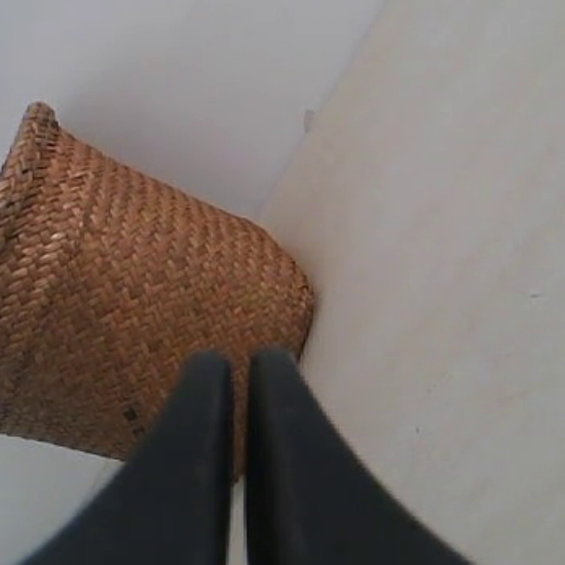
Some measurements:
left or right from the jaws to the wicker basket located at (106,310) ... left
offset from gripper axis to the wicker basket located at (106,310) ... left: 3 in, then down: 7 in
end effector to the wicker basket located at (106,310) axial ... 14 in
